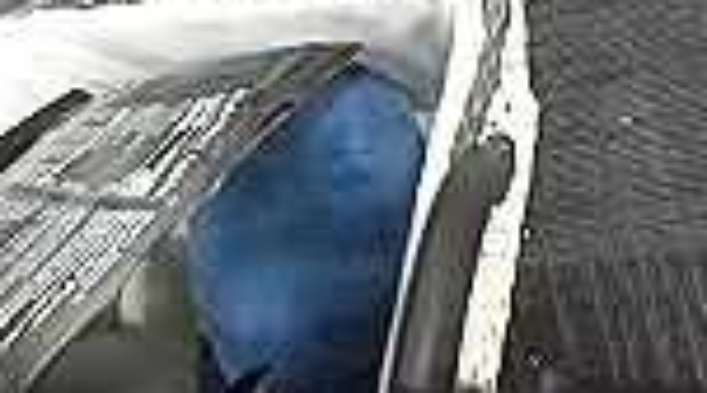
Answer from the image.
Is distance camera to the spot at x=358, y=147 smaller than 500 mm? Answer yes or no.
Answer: Yes
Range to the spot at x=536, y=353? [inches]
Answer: Approx. 10.5 in
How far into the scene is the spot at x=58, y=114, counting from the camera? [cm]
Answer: Approx. 23.5 cm
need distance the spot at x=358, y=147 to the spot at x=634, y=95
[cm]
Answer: Approx. 18.6 cm
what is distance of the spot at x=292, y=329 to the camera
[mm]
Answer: Approx. 207 mm
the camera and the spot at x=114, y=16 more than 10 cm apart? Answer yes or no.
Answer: Yes
